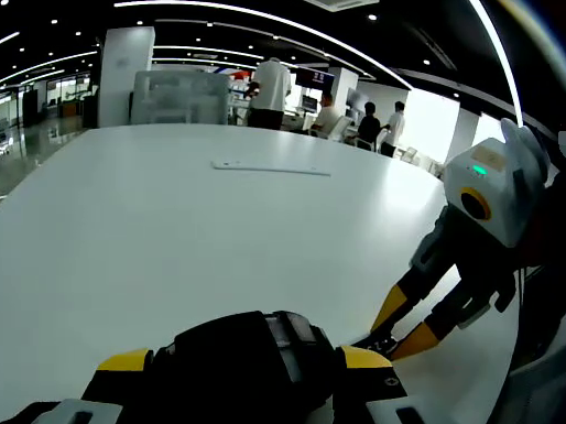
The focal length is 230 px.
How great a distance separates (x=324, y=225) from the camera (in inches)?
12.34

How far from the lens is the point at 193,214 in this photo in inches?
10.61

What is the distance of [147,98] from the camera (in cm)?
90.0

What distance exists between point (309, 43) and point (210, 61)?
2770 millimetres

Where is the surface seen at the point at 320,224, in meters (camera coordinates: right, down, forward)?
(0.052, 0.016, 0.314)

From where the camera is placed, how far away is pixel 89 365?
8.9 centimetres

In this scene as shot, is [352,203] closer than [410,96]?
Yes

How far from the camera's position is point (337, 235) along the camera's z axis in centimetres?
29.8

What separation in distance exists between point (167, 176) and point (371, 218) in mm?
344

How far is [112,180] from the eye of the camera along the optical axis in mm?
309

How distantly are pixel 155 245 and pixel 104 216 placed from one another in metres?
0.097

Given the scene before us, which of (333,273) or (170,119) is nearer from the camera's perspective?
(333,273)

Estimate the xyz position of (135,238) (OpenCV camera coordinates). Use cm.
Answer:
(-15.4, 2.5, 20.9)

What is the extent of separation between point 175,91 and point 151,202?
0.934 m

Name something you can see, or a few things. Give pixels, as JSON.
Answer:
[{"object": "case", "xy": [246, 382]}]

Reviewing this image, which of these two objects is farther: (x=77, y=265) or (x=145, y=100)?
(x=145, y=100)

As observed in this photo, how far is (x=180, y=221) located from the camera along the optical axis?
0.821ft

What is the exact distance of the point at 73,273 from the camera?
0.145 m
